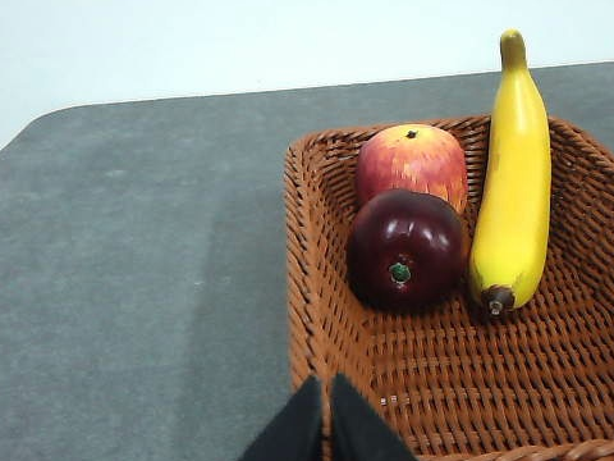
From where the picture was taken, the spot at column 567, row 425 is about 24.2 cm away.
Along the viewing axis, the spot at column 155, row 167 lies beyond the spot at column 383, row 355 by 24.7 cm.
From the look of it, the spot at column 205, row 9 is 66.5 cm from the camera.
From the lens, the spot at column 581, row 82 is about 65.7 cm away.
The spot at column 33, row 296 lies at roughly 36.7 cm from the camera.
